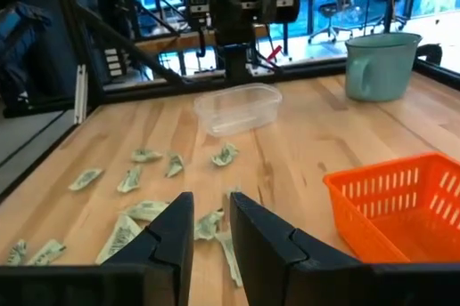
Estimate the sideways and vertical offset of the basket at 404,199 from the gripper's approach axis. right: 19.0cm, down: 7.5cm
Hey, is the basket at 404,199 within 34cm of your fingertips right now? yes
